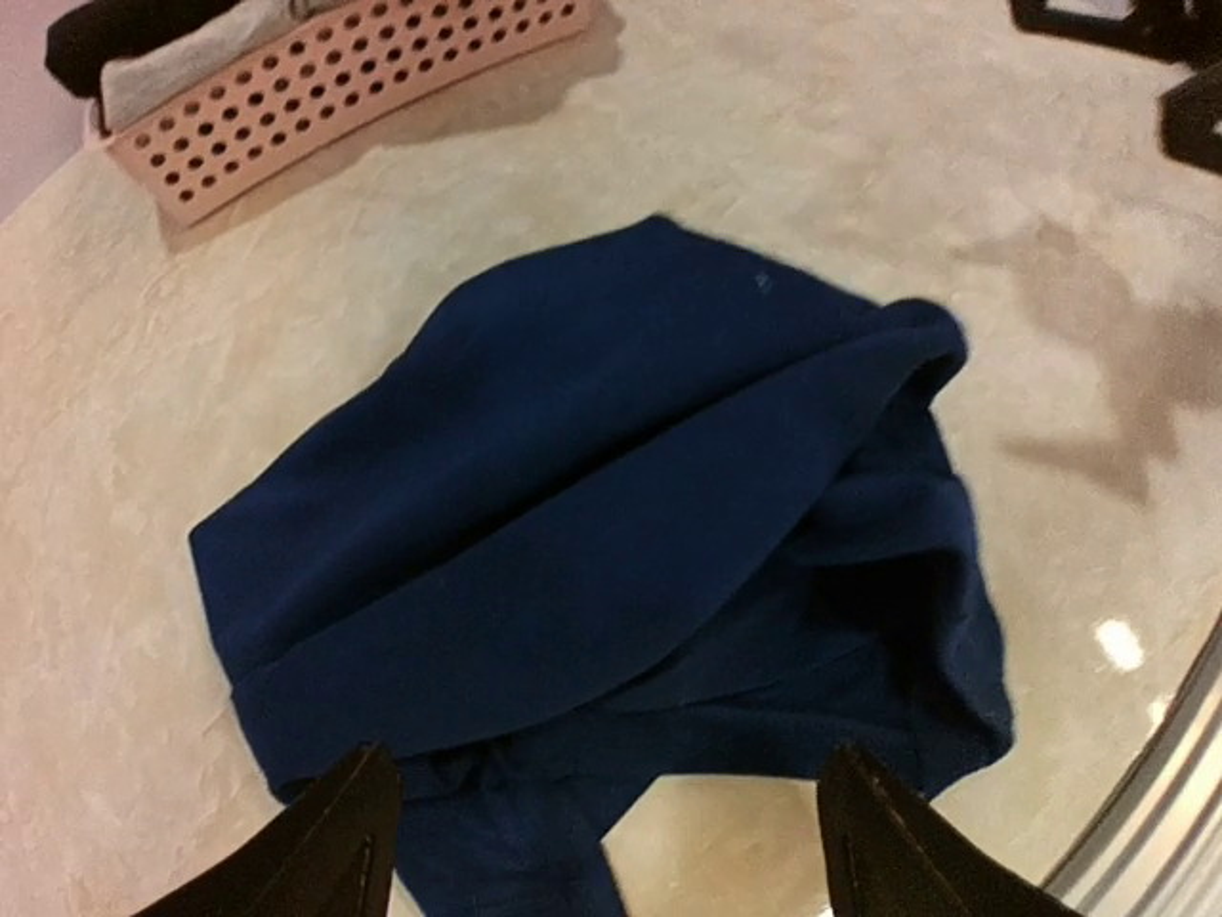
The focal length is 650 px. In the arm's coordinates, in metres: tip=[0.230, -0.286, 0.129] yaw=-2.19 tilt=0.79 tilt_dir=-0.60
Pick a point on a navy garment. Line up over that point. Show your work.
Navy garment: at (638, 530)
Where the gripper would land: (616, 733)
Offset right in the picture ~ 0.006 m
Offset up in the picture ~ 0.053 m
Picture right, in the arm's axes = (cos(yaw), sin(yaw)) = (cos(-2.19), sin(-2.19)) = (-0.580, -0.814)
Picture up, in the arm's axes = (-sin(yaw), cos(yaw)) = (0.814, -0.580)
Move = offset right * picture right + offset up * picture up = 0.006 * (-0.580, -0.814) + 0.053 * (0.814, -0.580) = (0.040, -0.036) m
New position = tip + move = (0.230, -0.286) + (0.040, -0.036) = (0.270, -0.322) m
Length of the move = sqrt(0.040**2 + (-0.036)**2) = 0.054 m
Lined up to begin with (within 0.02 m)? 0.054 >= 0.02, so no
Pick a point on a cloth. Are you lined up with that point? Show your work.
Cloth: at (111, 39)
Where the gripper would land: (616, 733)
Offset right in the picture ~ -0.227 m
Offset up in the picture ~ 0.260 m
Picture right, in the arm's axes = (cos(yaw), sin(yaw)) = (cos(-2.19), sin(-2.19)) = (-0.580, -0.814)
Picture up, in the arm's axes = (-sin(yaw), cos(yaw)) = (0.814, -0.580)
Move = offset right * picture right + offset up * picture up = -0.227 * (-0.580, -0.814) + 0.260 * (0.814, -0.580) = (0.343, 0.034) m
New position = tip + move = (0.230, -0.286) + (0.343, 0.034) = (0.573, -0.252) m
Length of the move = sqrt(0.343**2 + 0.034**2) = 0.345 m
Lined up (within 0.02 m)? 0.345 >= 0.02, so no
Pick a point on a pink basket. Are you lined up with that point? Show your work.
Pink basket: at (367, 58)
Where the gripper would land: (616, 733)
Offset right in the picture ~ -0.125 m
Offset up in the picture ~ 0.301 m
Picture right, in the arm's axes = (cos(yaw), sin(yaw)) = (cos(-2.19), sin(-2.19)) = (-0.580, -0.814)
Picture up, in the arm's axes = (-sin(yaw), cos(yaw)) = (0.814, -0.580)
Move = offset right * picture right + offset up * picture up = -0.125 * (-0.580, -0.814) + 0.301 * (0.814, -0.580) = (0.318, -0.073) m
New position = tip + move = (0.230, -0.286) + (0.318, -0.073) = (0.548, -0.359) m
Length of the move = sqrt(0.318**2 + (-0.073)**2) = 0.326 m
Lined up (within 0.02 m)? 0.326 >= 0.02, so no
